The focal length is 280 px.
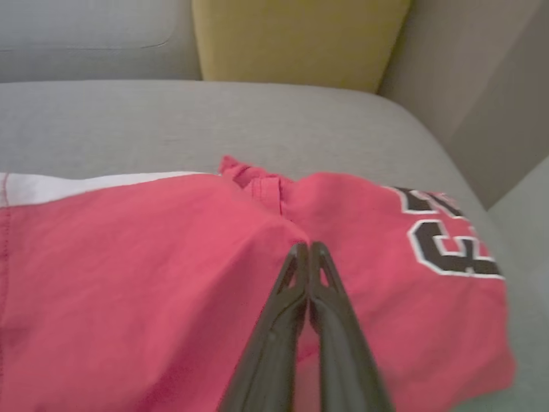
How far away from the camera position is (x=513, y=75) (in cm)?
31.1

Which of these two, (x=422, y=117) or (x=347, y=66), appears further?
(x=347, y=66)

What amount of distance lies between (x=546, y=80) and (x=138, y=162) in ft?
1.578

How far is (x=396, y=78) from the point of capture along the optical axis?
454 mm

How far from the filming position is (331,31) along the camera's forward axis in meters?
0.412

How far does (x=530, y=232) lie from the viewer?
1.399ft

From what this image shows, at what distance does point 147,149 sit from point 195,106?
3.63 inches

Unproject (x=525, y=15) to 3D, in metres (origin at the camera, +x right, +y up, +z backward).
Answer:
(0.255, 0.196, -0.264)

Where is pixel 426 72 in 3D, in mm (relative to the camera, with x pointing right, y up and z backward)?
(216, 190, -390)

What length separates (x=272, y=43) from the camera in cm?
41.4

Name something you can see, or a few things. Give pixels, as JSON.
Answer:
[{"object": "garment", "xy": [110, 274]}, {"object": "white band", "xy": [53, 186]}]

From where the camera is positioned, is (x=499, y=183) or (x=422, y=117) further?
(x=499, y=183)

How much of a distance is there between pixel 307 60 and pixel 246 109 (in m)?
0.162

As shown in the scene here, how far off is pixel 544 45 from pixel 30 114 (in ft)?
1.795

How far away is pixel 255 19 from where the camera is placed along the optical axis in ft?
1.280

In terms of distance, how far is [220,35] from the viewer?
405 mm

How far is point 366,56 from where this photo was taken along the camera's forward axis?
45.0 cm

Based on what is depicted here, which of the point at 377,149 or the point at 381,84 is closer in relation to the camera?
the point at 377,149
